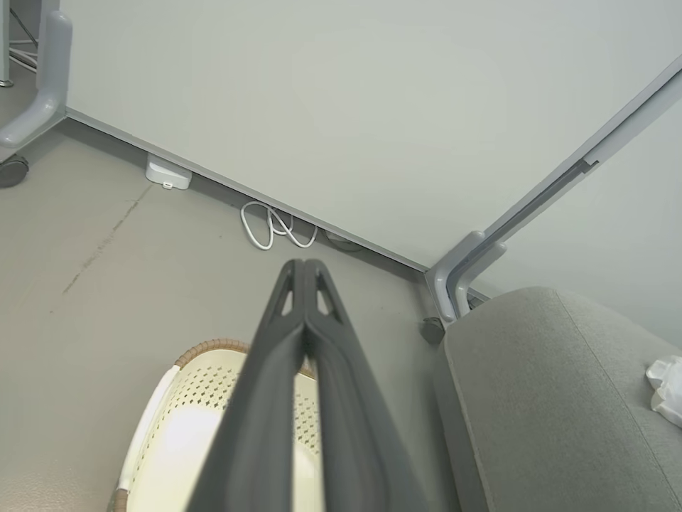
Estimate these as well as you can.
Of the spot at pixel (x=173, y=181) and the spot at pixel (x=508, y=464), which has the smaller depth? Answer in a sentence.
=> Of the spot at pixel (x=173, y=181) and the spot at pixel (x=508, y=464), the camera is closer to the spot at pixel (x=508, y=464).
quick q: the spot at pixel (x=383, y=48) under 40 centimetres from the cam?
=> No
Could you estimate how far the spot at pixel (x=206, y=47) is from the camera? I need it in centimetres. Round it. Answer in a sentence.
=> Along the camera's viewing axis, the spot at pixel (x=206, y=47) is 56 centimetres out.
Find the depth of the spot at pixel (x=551, y=290). I need it in centimetres. Round it. Answer in a sentence.
=> By my estimate, the spot at pixel (x=551, y=290) is 62 centimetres from the camera.
How far off is the spot at pixel (x=268, y=72) from whoever took this picture? I need it in centimetres. Round it. Answer in a sentence.
=> From the lens, the spot at pixel (x=268, y=72) is about 60 centimetres away.
Can you tell how far the spot at pixel (x=177, y=83) is from the camera? I need it in centimetres. Round it. Answer in a sentence.
=> The camera is separated from the spot at pixel (x=177, y=83) by 60 centimetres.
